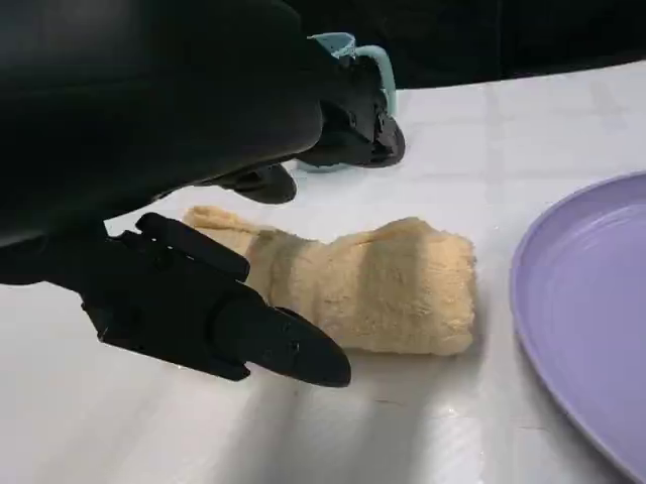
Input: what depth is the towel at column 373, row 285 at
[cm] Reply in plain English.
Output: Relative to the camera, the towel at column 373, row 285 sits at a depth of 17.2 cm.
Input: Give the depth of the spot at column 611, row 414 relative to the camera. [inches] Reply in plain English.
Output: Along the camera's viewing axis, the spot at column 611, row 414 is 5.6 in out.
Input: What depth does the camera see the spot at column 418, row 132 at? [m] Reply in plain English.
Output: The camera is separated from the spot at column 418, row 132 by 0.342 m.
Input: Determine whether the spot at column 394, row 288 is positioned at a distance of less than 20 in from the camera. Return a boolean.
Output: True
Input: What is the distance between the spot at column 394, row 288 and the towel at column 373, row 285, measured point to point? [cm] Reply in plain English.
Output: The straight-line distance between the spot at column 394, row 288 and the towel at column 373, row 285 is 0.9 cm.
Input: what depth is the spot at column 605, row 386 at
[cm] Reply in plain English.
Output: The spot at column 605, row 386 lies at roughly 15.0 cm from the camera.
